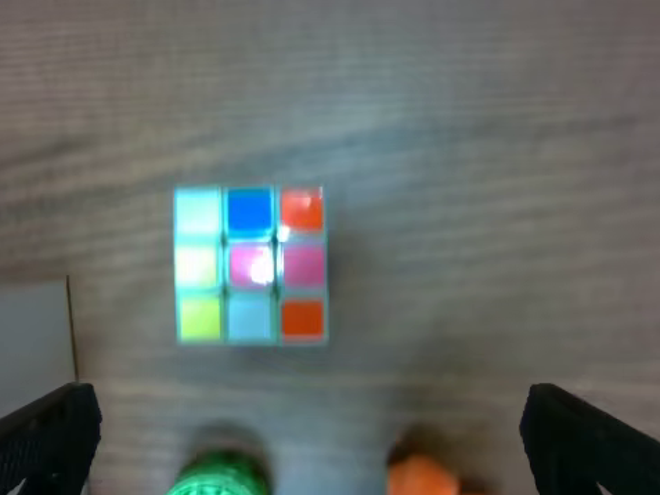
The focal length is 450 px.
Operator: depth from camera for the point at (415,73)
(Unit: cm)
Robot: Somewhere near 21.2 centimeters.
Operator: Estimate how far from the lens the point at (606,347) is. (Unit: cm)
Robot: Its depth is about 21.8 centimeters.
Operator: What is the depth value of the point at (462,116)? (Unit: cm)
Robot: It's about 21.3 centimeters away.
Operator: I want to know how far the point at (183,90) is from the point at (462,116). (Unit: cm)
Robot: roughly 13.3 centimeters
